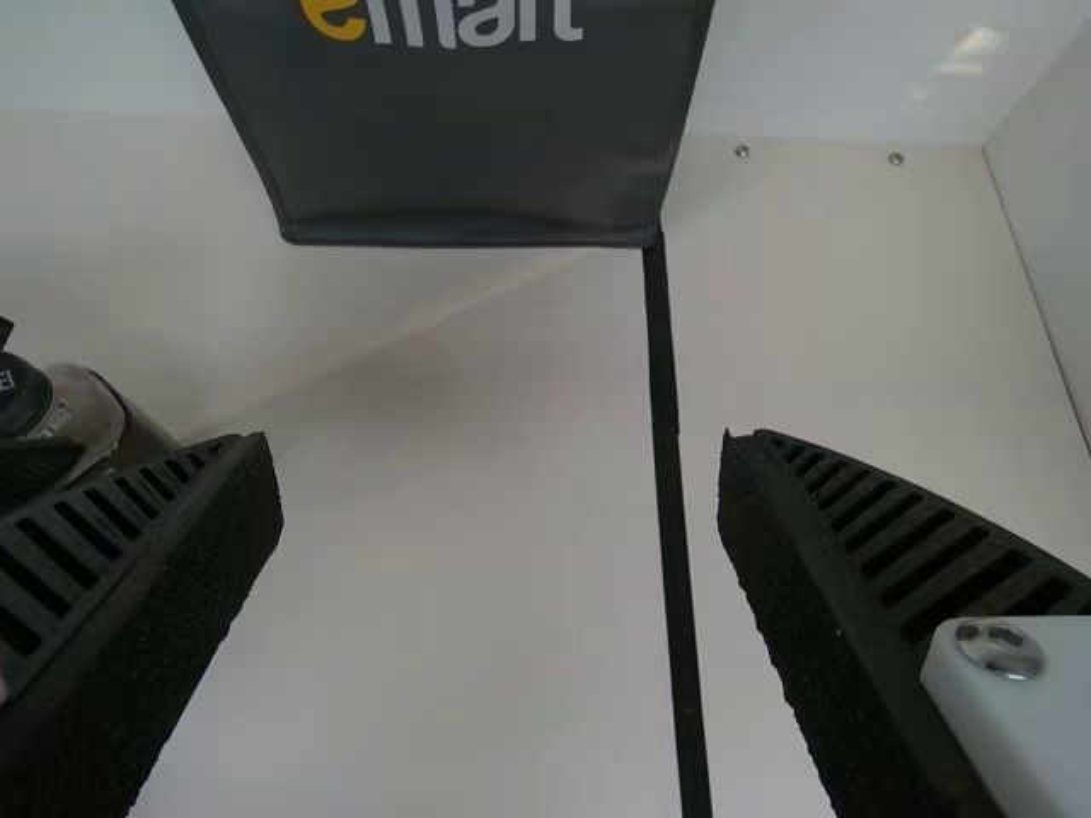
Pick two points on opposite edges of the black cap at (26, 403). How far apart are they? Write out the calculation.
Physical size: about 3.2 cm
Opposite edges: (26, 362), (26, 433)
Apparent size = 433 - 362 = 71 px
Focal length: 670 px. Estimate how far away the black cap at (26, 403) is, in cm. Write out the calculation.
Distance from the camera = focal length * physical size / apparent size = 670 * 3.2 / 71 = 30.2 cm
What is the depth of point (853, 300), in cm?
52.5
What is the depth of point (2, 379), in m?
0.288
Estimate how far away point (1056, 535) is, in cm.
45.4
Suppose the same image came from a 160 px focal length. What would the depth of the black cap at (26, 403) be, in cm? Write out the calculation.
Distance from the camera = focal length * physical size / apparent size = 160 * 3.2 / 71 = 7.2 cm
